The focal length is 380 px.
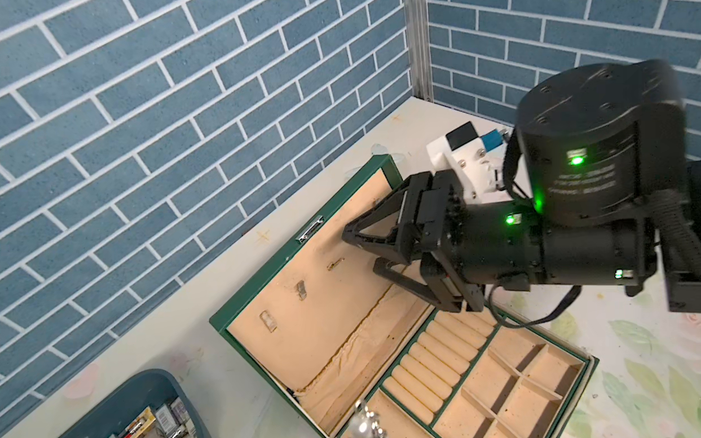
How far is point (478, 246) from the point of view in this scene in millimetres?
249

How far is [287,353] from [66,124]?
1.225 ft

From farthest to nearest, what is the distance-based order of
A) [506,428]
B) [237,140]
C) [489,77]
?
[489,77]
[237,140]
[506,428]

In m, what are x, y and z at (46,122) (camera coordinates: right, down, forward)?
(-0.351, -0.105, 0.449)

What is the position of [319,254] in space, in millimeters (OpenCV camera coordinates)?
(-30, 34, 368)

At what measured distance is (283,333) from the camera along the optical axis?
0.356 m

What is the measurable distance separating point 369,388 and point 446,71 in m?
0.648

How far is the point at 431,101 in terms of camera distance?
0.885m

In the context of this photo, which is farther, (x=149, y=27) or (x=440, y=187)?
(x=149, y=27)

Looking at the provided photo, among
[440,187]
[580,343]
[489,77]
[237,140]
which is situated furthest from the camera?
[489,77]

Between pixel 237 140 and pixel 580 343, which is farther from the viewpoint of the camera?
pixel 237 140

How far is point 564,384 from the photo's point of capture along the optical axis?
1.210 ft

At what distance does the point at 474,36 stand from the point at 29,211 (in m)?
0.741

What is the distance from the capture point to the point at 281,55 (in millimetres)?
625

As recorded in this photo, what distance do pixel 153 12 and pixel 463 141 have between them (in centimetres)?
41.7

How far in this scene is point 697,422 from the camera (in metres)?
0.361

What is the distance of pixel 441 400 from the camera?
378mm

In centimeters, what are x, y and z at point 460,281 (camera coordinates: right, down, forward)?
(7.6, 4.1, 25.8)

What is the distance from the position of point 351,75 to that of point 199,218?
37.9 cm

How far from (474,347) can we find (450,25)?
590 mm

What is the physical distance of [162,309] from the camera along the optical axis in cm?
61.5

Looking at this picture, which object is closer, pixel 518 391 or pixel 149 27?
pixel 518 391

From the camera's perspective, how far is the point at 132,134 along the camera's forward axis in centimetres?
51.9
